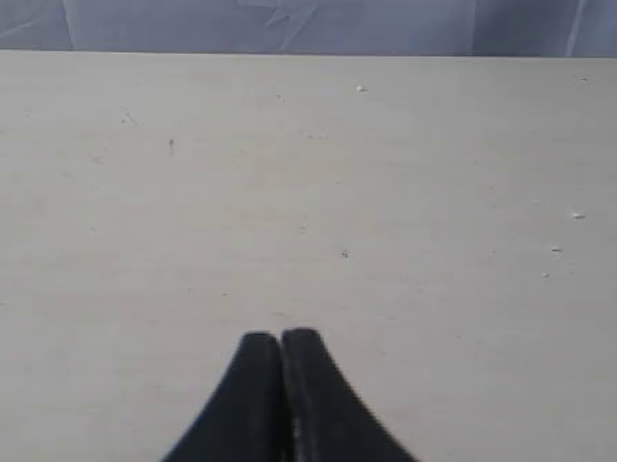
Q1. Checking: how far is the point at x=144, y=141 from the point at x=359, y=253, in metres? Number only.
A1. 0.211

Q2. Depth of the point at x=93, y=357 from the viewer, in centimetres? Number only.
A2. 35.3

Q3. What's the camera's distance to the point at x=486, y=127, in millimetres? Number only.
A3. 577

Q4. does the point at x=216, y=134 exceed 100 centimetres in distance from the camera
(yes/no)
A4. no

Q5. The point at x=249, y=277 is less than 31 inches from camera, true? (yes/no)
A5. yes

